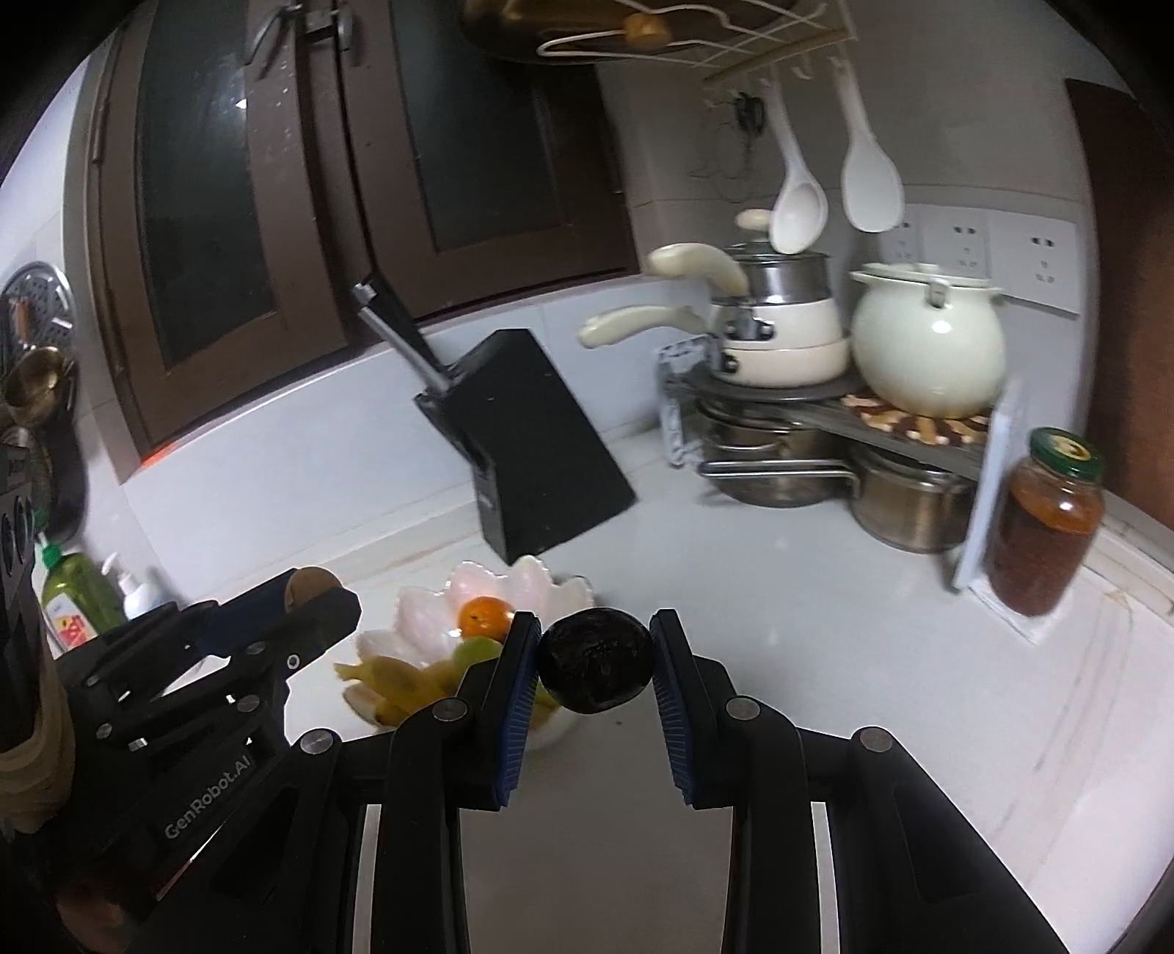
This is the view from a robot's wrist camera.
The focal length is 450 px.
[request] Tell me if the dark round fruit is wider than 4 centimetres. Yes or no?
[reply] No
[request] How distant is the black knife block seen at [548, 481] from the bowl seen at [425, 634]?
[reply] Approximately 19.4 centimetres
